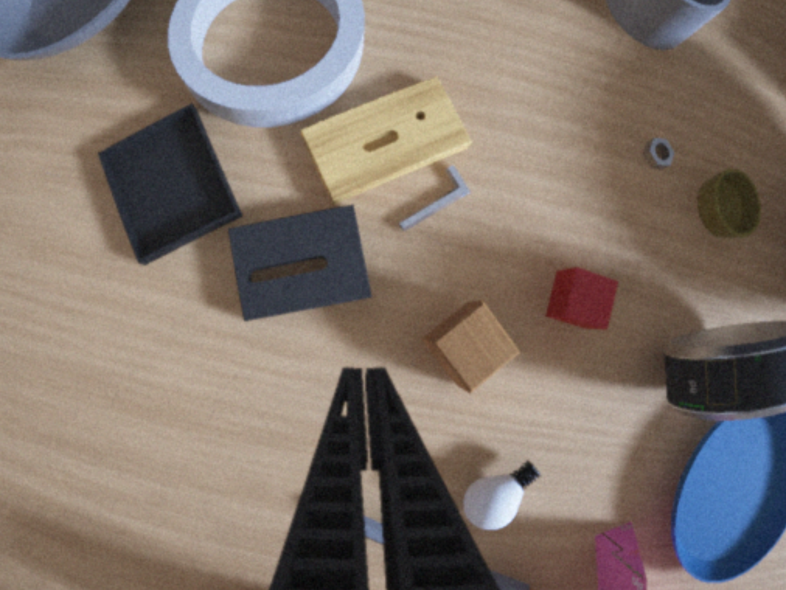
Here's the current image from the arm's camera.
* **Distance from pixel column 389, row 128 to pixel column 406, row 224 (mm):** 48 millimetres
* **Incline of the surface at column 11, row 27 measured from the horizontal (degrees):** 41 degrees
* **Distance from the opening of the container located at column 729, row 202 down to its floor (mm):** 14 millimetres
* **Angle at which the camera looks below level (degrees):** 84 degrees
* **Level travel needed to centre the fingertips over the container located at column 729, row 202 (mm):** 238 millimetres
